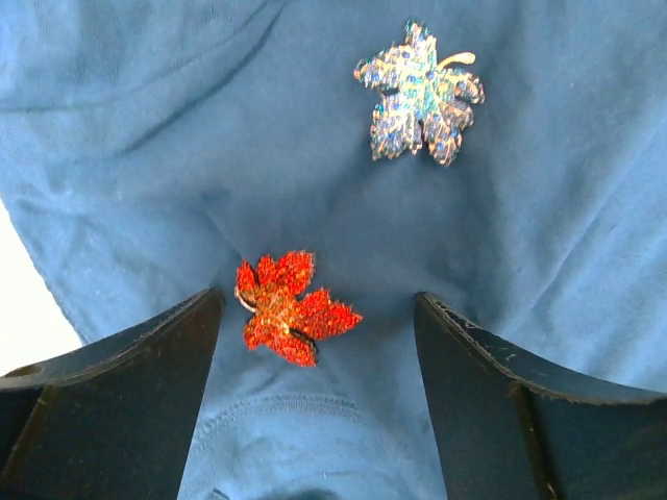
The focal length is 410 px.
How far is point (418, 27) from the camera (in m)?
0.12
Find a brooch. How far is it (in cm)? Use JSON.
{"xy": [422, 108], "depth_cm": 12.7}
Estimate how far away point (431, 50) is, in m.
0.12
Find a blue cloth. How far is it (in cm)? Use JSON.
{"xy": [183, 138], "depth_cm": 12.8}
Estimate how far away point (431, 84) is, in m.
0.12
